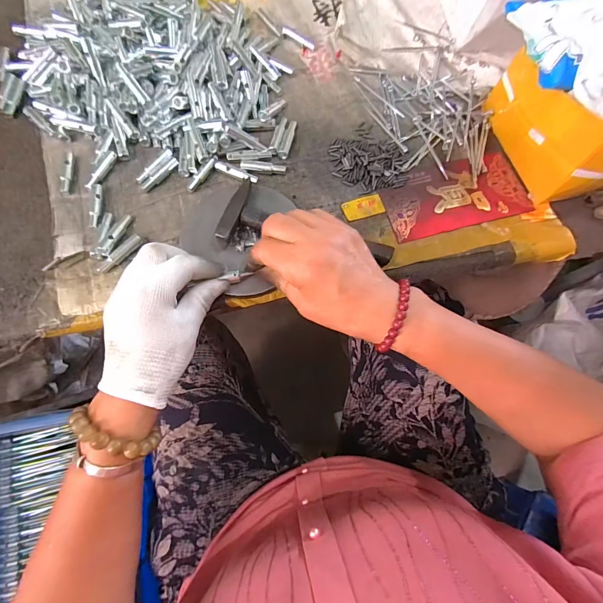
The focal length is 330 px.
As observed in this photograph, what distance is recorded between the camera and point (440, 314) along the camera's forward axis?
28.0cm

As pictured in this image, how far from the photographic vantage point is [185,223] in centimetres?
35.5

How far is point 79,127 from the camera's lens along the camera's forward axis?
0.373 meters

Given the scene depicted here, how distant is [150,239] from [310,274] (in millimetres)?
193

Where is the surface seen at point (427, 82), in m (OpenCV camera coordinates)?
(0.160, -0.279, 0.425)

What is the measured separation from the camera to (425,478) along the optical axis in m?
0.405

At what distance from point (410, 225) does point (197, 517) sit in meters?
0.418

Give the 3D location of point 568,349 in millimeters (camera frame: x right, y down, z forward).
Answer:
(445, 79, 554)

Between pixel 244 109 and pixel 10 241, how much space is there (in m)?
0.289

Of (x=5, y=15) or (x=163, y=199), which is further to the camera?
(x=5, y=15)

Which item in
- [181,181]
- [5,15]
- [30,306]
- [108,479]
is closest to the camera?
[108,479]

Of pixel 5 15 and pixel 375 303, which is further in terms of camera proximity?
pixel 5 15

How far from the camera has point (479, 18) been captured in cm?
41.8

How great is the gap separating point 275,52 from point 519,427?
51.7 centimetres

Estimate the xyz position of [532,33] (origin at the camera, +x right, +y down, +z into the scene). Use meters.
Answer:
(0.215, -0.249, 0.309)

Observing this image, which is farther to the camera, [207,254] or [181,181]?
[181,181]

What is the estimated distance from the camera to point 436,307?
0.285 metres

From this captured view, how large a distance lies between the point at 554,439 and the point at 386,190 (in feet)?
0.940

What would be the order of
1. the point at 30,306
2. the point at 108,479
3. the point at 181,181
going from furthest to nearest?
the point at 181,181 → the point at 30,306 → the point at 108,479

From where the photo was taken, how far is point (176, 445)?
39.6 cm

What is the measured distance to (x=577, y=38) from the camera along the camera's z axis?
294 millimetres

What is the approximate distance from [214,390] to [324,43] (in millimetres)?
480

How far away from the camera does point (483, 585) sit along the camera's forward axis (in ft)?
0.701
